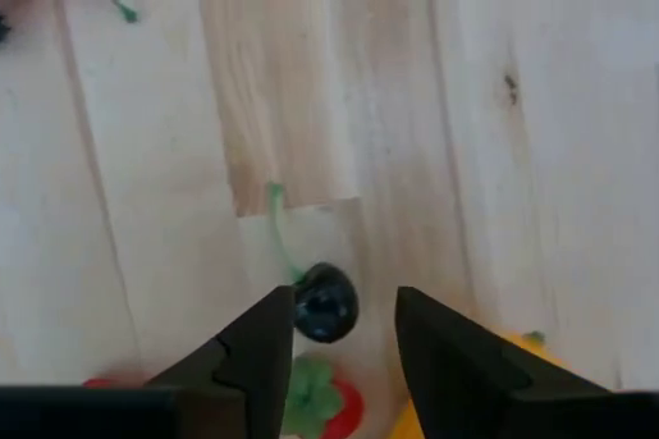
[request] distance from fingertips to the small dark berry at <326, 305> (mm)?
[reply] 22mm
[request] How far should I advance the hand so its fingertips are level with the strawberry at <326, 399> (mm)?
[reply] 12mm
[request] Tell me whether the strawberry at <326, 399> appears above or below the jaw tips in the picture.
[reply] Below
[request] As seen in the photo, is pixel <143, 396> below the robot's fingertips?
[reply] Yes
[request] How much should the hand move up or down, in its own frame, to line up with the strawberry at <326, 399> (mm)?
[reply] Down 44mm
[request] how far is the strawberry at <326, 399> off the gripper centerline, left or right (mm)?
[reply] Left 4mm
